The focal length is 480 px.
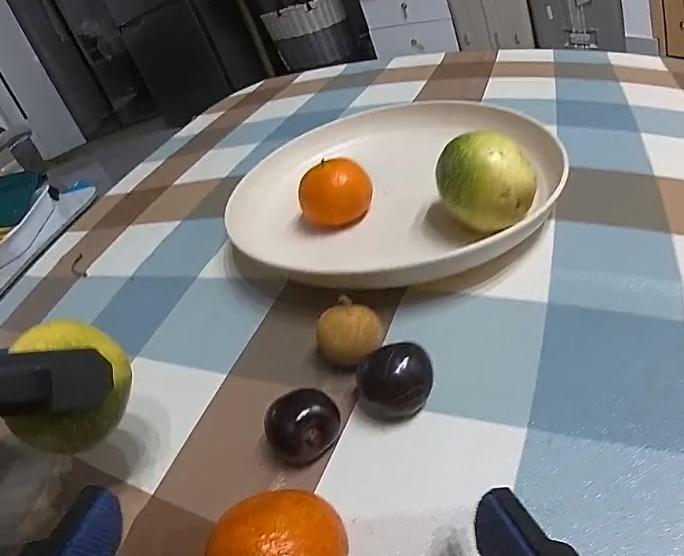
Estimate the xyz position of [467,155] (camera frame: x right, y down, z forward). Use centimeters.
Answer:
(6.1, -6.1, 22.5)

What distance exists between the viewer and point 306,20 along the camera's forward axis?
1.979 metres

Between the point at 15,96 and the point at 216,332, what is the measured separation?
384.9cm

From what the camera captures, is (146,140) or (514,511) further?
(146,140)

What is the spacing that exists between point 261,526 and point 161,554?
0.067 m

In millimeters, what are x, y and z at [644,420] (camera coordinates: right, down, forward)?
(113, 46, 147)

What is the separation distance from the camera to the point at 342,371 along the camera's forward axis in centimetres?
20.3

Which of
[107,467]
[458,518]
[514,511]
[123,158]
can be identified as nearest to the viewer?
[514,511]

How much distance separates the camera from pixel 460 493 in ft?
0.480

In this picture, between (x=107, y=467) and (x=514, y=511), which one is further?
(x=107, y=467)

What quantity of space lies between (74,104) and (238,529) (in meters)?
3.769

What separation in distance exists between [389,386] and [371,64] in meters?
0.550

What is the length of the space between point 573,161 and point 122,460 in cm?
32.1

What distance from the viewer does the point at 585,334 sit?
0.605 feet

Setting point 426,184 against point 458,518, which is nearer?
point 458,518

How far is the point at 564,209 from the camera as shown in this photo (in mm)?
255

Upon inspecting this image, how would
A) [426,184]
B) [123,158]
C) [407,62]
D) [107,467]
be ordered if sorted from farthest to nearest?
[123,158] → [407,62] → [426,184] → [107,467]

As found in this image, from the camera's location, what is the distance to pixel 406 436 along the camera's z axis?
0.170m

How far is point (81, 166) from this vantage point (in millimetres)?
2886

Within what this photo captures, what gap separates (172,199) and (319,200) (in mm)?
199

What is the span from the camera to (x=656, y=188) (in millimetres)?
252

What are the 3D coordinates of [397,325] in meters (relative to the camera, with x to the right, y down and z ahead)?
(0.025, 0.021, 0.217)

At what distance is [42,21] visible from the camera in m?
2.556
